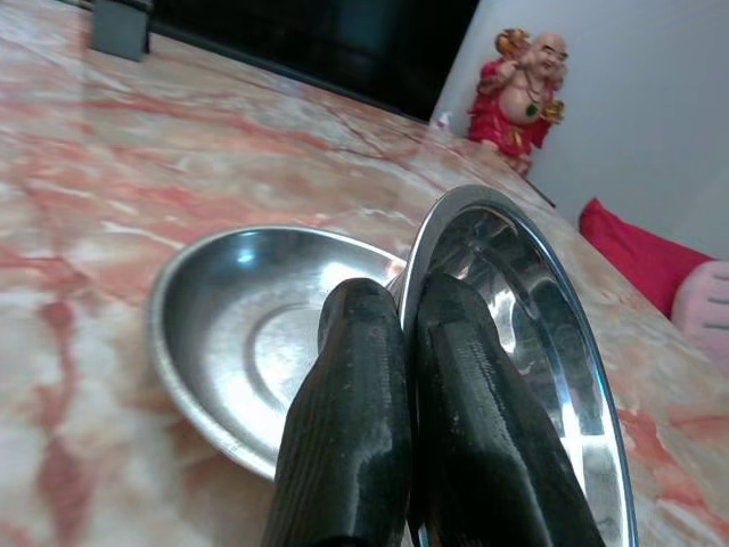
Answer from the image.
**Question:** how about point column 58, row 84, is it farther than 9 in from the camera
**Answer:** Yep

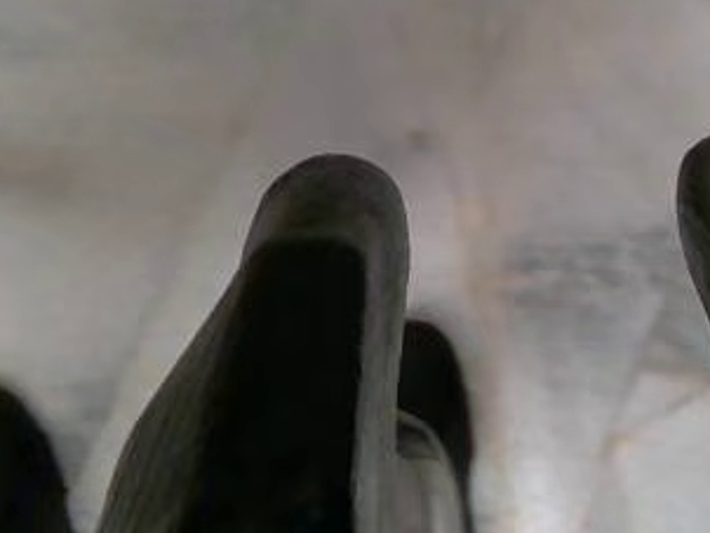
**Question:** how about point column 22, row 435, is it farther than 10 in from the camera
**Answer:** Yep

